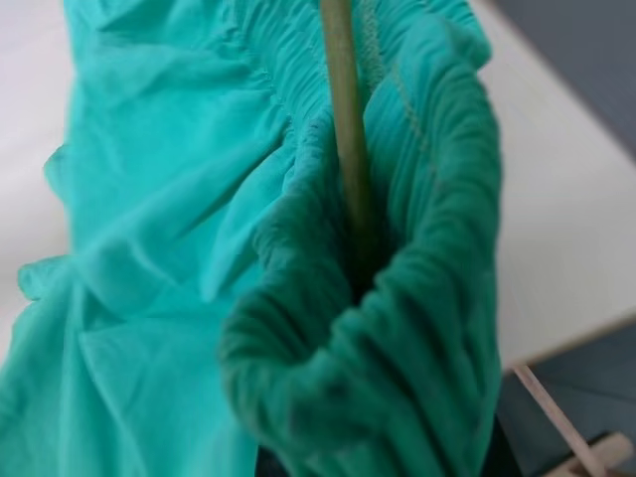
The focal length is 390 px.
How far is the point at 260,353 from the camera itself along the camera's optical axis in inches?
2.81

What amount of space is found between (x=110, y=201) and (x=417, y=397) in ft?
0.556

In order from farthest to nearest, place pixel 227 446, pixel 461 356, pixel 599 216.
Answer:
pixel 599 216, pixel 227 446, pixel 461 356

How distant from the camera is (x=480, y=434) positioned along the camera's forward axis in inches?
2.42

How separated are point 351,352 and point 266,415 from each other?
1.7cm

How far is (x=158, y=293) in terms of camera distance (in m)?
0.173

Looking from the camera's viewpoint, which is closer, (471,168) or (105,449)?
(471,168)

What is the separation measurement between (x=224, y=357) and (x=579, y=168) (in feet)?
0.745

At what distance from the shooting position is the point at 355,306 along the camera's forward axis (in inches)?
3.22

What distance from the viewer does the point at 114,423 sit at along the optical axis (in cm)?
15.8

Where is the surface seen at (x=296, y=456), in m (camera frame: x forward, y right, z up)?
(0.060, -0.003, -0.034)

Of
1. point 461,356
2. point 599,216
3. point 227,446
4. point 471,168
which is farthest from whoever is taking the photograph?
point 599,216

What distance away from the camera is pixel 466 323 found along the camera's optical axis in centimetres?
6.3

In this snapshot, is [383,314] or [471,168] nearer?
[383,314]

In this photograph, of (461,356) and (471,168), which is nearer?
(461,356)

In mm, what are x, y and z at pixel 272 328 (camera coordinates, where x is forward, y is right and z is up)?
(75, -8, -17)

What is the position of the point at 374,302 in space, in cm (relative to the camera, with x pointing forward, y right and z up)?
(6.9, 1.0, -1.1)

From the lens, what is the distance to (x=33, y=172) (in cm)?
27.6

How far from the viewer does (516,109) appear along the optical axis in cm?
23.7

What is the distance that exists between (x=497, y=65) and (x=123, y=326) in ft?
0.868

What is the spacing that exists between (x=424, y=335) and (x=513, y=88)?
23.9 centimetres

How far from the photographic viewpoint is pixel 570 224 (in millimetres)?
207
